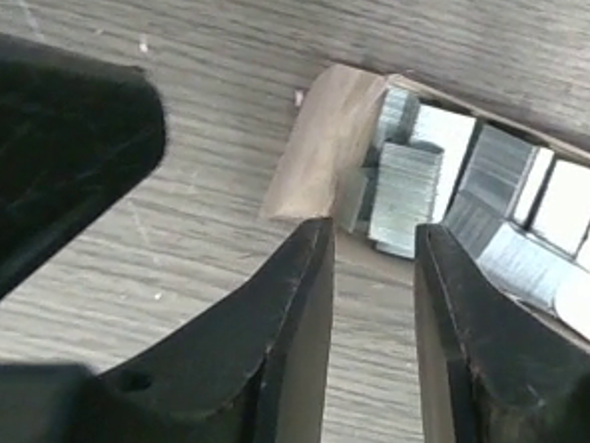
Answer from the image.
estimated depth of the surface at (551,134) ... 168 mm
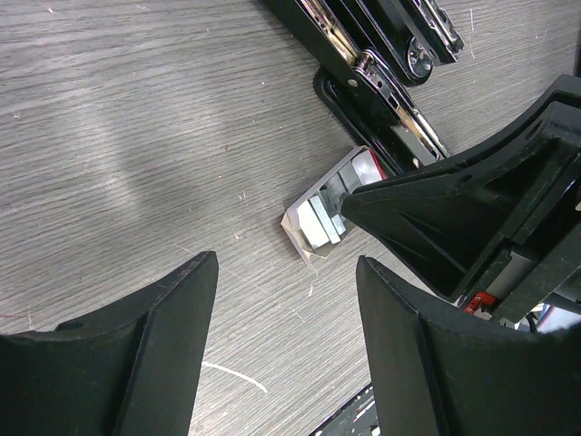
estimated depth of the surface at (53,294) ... 154 mm
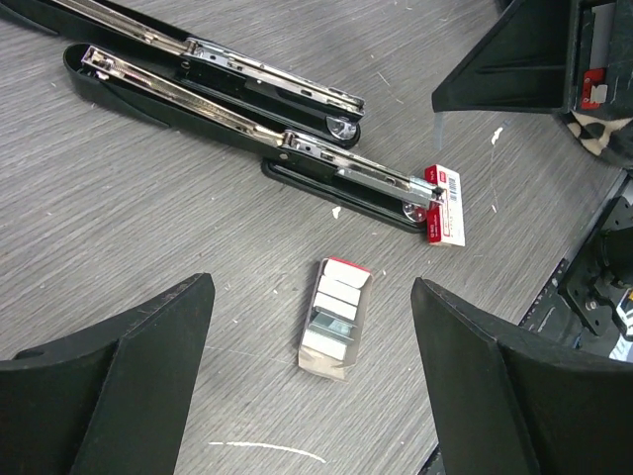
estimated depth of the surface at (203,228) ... 262 mm
